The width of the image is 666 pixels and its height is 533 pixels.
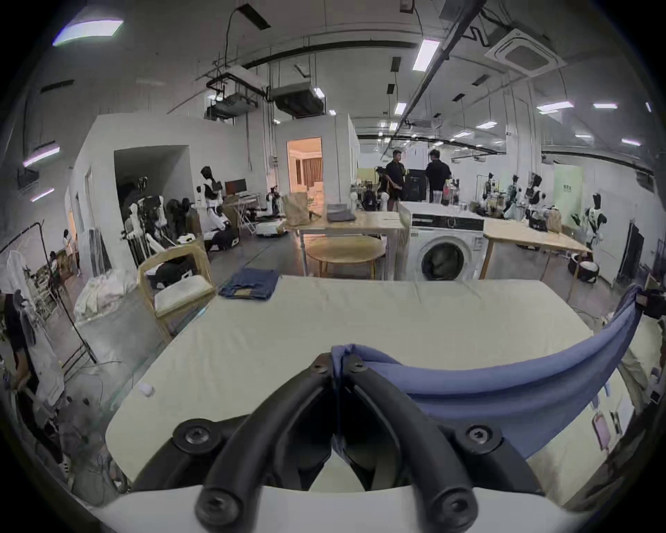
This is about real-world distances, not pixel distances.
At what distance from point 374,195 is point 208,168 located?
287.5cm

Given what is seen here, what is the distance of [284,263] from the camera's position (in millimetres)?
2609

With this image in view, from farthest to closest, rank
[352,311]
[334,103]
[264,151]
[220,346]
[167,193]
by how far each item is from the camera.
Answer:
[334,103], [264,151], [167,193], [352,311], [220,346]

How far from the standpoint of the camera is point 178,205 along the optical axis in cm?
334.0

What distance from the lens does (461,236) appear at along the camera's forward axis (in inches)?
47.60

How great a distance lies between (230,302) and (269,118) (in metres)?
6.289

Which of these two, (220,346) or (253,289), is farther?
(253,289)

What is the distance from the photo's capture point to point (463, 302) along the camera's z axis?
30.26 inches

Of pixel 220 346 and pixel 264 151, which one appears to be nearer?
pixel 220 346

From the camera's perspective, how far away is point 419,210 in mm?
1292

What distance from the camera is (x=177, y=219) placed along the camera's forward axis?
334.7 cm

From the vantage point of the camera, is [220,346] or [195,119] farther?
[195,119]

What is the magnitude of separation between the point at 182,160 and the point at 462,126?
960.7 centimetres

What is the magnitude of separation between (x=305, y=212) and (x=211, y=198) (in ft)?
8.520

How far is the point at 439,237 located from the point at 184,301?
182.0 cm

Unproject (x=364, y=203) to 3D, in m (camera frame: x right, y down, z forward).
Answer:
(0.428, -0.873, 2.590)

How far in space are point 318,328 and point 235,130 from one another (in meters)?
6.391

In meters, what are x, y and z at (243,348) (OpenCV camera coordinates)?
(-0.305, 0.276, 0.593)

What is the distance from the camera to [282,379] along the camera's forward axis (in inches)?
19.51

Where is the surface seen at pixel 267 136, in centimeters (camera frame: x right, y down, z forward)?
(-197.8, -389.9, 488.7)

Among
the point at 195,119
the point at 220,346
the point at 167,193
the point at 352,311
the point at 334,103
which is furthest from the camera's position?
the point at 334,103

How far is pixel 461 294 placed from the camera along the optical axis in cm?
82.9

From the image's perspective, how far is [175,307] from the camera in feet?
3.421
